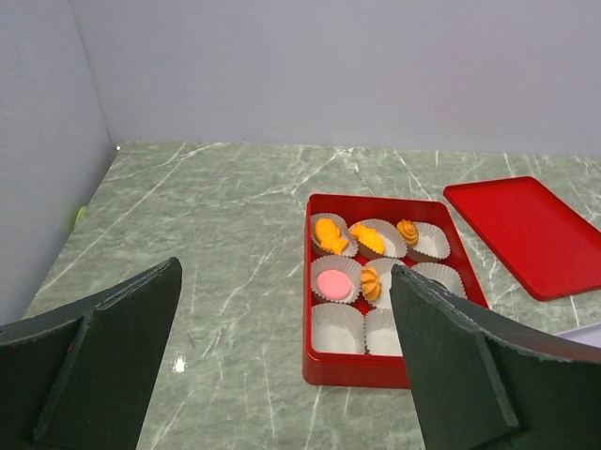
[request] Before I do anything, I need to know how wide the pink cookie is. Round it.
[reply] The pink cookie is approximately 2 inches in width.
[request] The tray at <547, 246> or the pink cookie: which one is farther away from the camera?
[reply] Comparing the pink cookie and the tray at <547, 246>, the more distant object is the tray.
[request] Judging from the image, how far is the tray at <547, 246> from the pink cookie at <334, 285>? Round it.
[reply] The distance separating the tray at <547, 246> and the pink cookie at <334, 285> is roughly 14 inches.
